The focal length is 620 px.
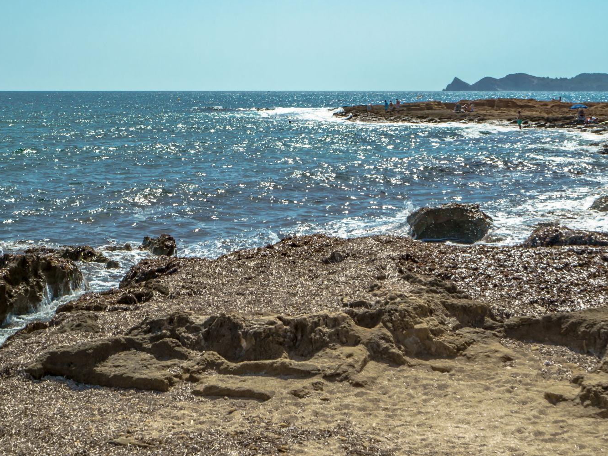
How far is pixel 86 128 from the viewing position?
199 ft

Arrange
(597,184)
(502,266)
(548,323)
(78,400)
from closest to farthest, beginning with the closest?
1. (78,400)
2. (548,323)
3. (502,266)
4. (597,184)

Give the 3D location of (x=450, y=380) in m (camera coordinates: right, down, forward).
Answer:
(1.58, 1.64, 6.86)

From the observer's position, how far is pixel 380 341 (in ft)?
24.1

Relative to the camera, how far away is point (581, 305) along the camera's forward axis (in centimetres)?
878

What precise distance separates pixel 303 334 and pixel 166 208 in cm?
1401

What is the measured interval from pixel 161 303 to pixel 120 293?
1.20 m

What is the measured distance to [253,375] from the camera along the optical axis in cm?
691

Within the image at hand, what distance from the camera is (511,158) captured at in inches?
1293

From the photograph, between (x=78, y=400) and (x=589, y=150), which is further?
(x=589, y=150)

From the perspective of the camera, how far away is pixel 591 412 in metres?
6.02

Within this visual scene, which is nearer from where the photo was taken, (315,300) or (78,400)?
(78,400)

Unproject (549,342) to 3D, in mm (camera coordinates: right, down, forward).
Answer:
(3008, 1394, 7838)

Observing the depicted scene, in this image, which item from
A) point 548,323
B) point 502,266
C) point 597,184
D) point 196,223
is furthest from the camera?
point 597,184

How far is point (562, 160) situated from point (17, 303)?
2822cm

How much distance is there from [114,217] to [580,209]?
14144mm

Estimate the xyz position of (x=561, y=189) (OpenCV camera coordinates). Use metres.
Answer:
(9.64, -1.49, 23.62)

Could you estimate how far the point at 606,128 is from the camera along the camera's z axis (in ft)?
150

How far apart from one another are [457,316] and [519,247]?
435cm

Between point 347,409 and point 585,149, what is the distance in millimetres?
34776

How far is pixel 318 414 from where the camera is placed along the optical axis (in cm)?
602

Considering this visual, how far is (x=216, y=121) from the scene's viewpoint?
74.5 meters

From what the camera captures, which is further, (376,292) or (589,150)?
(589,150)
